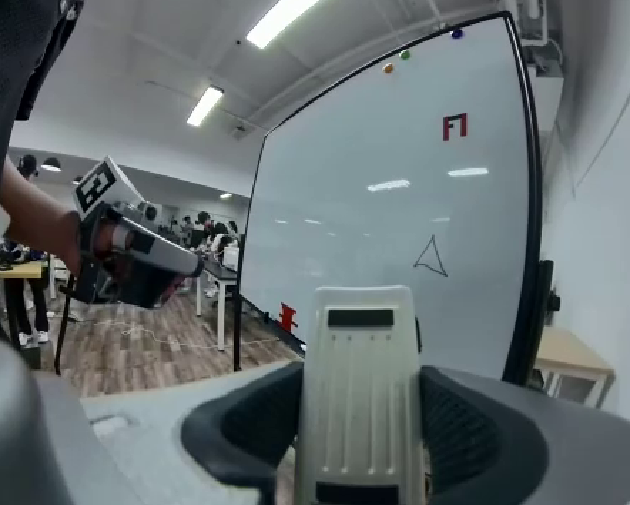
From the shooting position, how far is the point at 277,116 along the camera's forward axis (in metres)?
3.819

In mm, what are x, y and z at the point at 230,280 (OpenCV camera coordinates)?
(-870, 276, 2197)

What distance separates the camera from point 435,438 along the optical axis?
0.182ft

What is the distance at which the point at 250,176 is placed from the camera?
5.171m

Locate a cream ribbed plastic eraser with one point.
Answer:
(359, 445)

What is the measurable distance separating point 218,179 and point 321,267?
16.488 ft

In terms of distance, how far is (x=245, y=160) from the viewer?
502.9cm

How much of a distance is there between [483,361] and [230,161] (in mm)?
5592

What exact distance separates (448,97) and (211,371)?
7.645 ft

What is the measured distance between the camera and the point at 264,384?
0.072 metres

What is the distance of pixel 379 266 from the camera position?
436 millimetres

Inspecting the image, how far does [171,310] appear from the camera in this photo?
10.475 ft

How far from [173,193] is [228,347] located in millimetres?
4146

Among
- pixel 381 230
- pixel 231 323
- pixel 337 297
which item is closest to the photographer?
pixel 337 297

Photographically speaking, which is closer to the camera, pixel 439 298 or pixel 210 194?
pixel 439 298

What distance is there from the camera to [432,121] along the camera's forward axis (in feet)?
1.192

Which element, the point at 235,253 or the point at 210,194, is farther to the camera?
the point at 210,194

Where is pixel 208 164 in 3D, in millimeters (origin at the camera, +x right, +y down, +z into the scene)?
(-2412, -1925, 4595)
